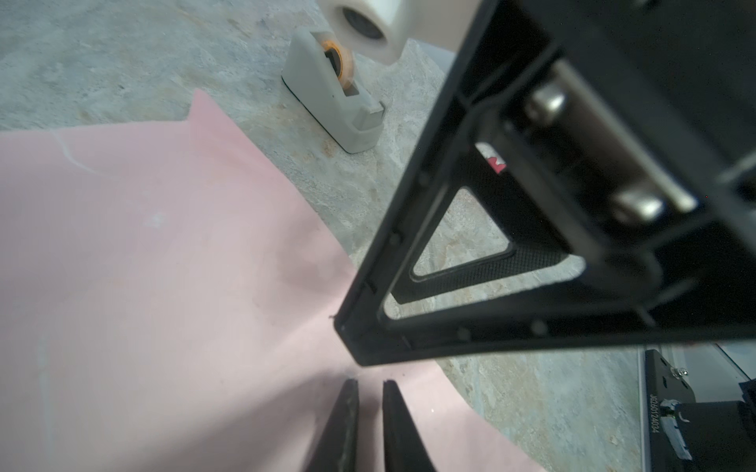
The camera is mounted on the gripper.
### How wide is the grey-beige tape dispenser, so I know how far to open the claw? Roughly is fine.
2 in

